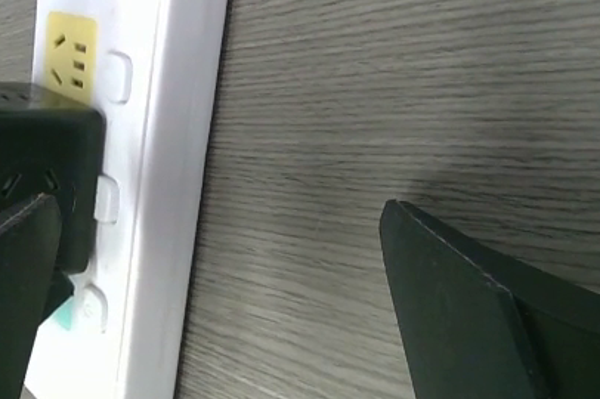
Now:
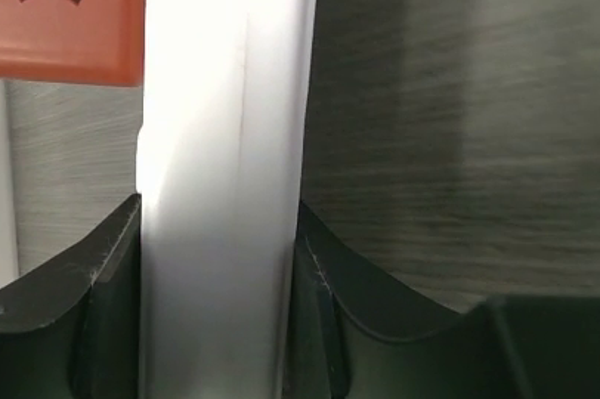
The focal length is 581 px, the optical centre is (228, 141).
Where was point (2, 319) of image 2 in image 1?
on the gripper
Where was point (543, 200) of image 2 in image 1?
[545, 180]
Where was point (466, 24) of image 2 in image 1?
[488, 4]
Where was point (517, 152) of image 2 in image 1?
[525, 134]
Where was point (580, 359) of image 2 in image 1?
on the gripper
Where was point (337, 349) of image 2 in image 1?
on the gripper
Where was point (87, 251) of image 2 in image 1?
on the gripper
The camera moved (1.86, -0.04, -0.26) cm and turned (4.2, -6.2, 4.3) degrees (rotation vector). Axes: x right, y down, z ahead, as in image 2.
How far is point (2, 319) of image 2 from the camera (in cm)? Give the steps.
In image 1: it moves with the camera, so can't triangulate
Estimated depth ≈ 6.9 cm
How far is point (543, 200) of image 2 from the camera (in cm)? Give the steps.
In image 1: (545, 180)
Lens distortion: small
Corrected for the turn = (545, 180) rotated by (-4.2, 6.2, -4.3) degrees = (638, 199)
Shift in x = 638 − 543 = 95 px
Pixels from centre = 638 − 228 = 410 px
Depth = (focal length × move right − pixels from centre × move ahead) / shift = (581 × 1.86 − 410 × (-0.26)) / 95 = (1080.66 − (-106.6)) / 95 = 1187.26 / 95 = 12.5 cm
